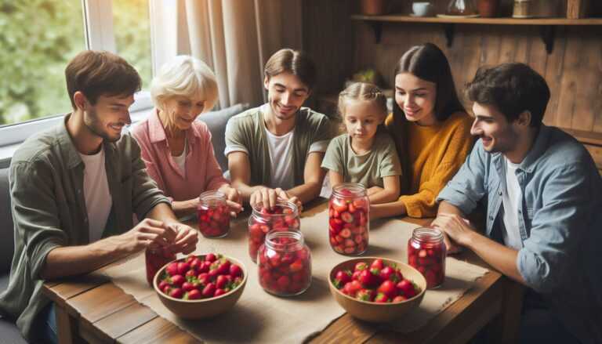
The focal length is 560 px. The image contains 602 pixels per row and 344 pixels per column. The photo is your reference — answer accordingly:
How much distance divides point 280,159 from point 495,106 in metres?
0.91

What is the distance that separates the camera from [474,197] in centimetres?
177

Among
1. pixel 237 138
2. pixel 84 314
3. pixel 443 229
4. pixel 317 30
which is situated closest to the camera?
pixel 84 314

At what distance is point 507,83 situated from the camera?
59.9 inches

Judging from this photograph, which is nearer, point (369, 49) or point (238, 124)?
point (238, 124)

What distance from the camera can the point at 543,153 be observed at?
1.56 meters

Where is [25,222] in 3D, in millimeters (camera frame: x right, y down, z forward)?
(-703, 128, 1428)

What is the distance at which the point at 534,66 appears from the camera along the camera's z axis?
3152 millimetres

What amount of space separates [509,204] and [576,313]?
353mm

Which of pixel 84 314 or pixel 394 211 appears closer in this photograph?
pixel 84 314

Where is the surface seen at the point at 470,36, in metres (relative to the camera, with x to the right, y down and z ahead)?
(1.02, -0.81, 3.36)

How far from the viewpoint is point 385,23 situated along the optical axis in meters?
3.72

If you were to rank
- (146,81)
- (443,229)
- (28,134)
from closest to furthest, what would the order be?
(443,229) < (28,134) < (146,81)

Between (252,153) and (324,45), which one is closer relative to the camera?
(252,153)

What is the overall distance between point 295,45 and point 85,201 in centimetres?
207

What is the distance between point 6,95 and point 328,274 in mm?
2016

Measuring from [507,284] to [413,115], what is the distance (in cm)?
69

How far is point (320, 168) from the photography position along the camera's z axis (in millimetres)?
2072

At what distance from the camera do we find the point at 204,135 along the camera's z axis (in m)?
2.14

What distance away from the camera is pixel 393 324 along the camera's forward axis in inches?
47.5

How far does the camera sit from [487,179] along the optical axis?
175 centimetres

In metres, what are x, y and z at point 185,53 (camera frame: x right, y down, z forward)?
(-0.62, -0.63, 2.98)

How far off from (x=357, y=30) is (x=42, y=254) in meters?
2.96
